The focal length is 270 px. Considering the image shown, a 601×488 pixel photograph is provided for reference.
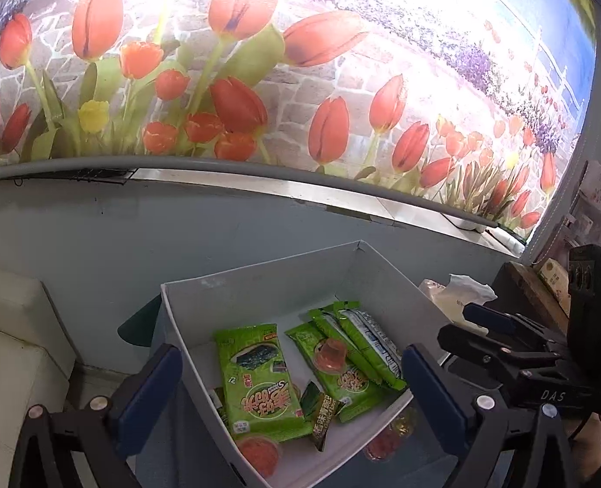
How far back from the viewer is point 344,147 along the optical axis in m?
0.37

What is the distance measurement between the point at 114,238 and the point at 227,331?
0.29 metres

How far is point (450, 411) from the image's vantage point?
6.4cm

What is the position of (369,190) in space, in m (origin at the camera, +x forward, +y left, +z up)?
(0.423, -0.114, 0.089)

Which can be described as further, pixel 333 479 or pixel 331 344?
pixel 331 344

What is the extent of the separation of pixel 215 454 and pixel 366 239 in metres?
0.42

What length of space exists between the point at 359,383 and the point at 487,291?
274 mm

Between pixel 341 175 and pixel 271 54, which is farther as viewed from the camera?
pixel 341 175

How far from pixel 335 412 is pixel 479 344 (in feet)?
0.65

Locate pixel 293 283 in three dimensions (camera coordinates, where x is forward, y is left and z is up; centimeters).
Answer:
(34.1, 0.9, -5.1)

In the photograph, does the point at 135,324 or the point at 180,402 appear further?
the point at 135,324

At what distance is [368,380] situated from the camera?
303mm

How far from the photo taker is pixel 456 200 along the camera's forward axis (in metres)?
0.49

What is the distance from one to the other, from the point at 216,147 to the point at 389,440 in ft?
1.45

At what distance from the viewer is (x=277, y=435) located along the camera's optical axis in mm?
202

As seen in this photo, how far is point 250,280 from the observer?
0.29m

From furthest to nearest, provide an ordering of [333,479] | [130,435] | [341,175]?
[341,175], [333,479], [130,435]

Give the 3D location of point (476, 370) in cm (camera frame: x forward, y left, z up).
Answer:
(33.7, -29.7, -20.2)

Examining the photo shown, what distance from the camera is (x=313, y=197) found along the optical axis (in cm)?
44.9

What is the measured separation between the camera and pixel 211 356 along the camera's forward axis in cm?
29.1

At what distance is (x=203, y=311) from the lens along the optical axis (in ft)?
0.88

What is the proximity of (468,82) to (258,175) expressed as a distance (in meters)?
0.39

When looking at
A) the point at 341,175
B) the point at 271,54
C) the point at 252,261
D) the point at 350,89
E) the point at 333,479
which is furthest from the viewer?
the point at 252,261
